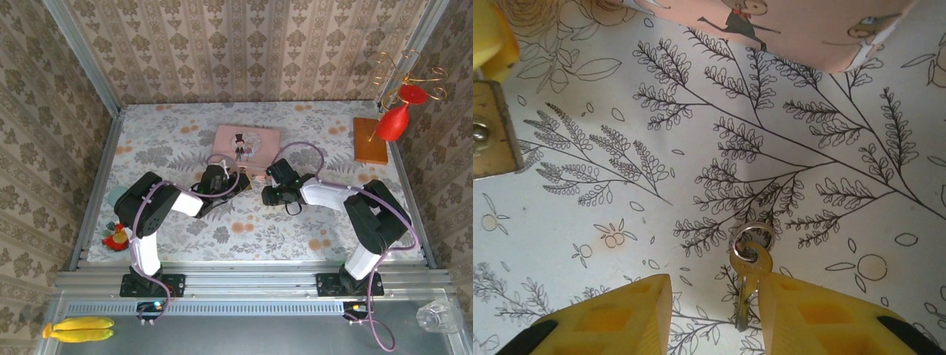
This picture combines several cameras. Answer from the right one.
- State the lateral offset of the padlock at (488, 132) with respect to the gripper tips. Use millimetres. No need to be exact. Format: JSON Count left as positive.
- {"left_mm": 61}
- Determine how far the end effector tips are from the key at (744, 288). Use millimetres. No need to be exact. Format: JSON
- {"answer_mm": 16}
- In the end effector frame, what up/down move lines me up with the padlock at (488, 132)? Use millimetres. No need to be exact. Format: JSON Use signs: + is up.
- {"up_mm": 50}
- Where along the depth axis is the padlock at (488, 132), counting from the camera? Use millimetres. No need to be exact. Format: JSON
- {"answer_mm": 77}
